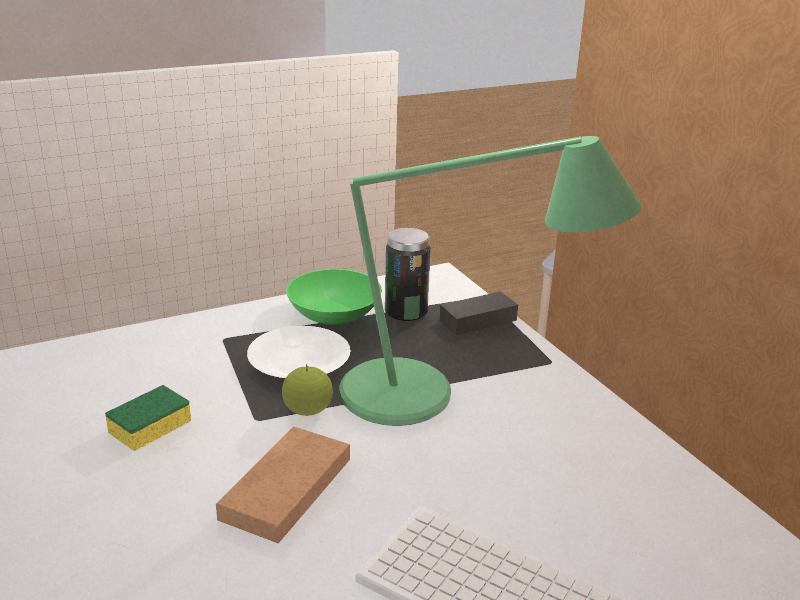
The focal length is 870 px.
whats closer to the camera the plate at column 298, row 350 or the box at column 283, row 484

The box is in front.

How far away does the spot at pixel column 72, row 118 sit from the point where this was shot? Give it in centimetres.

Approximately 146 cm.

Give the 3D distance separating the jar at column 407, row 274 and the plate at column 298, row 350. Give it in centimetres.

Close to 21 cm.

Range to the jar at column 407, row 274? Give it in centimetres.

138 cm from the camera.

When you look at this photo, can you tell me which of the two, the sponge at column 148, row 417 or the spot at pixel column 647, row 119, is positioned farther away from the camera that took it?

The spot at pixel column 647, row 119 sits farther back.

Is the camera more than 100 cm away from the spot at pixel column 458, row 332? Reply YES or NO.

YES

